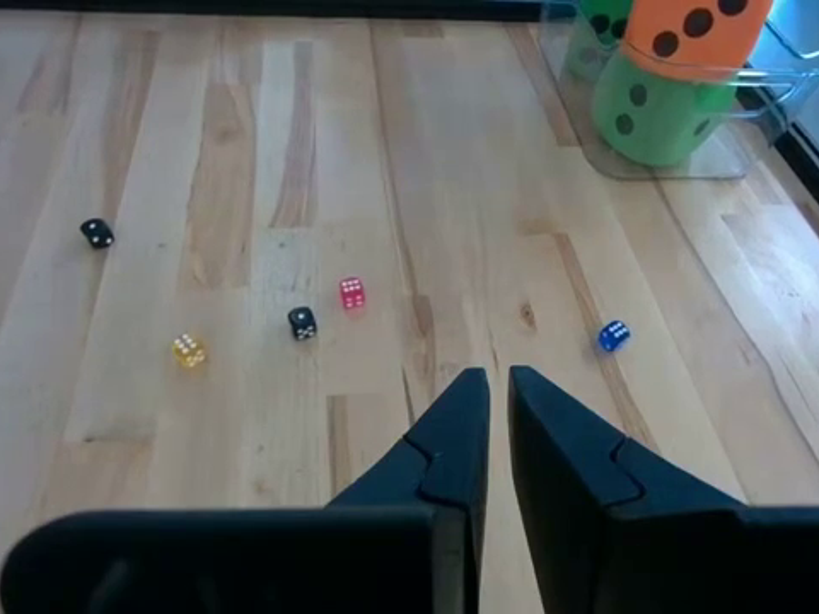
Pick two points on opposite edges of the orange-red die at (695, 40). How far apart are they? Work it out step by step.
Real span: about 9.0 cm
Opposite edges: (623, 40), (756, 40)
Apparent span = 756 - 623 = 133 px
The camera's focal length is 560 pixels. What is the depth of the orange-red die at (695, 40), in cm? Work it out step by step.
Depth = focal length * real span / apparent span = 560 * 9.0 / 133 = 37.9 cm
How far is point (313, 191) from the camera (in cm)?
40.0
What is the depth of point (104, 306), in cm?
32.4
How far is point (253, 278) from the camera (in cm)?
34.9
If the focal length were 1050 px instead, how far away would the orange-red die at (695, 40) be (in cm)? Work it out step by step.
Depth = focal length * real span / apparent span = 1050 * 9.0 / 133 = 71.1 cm
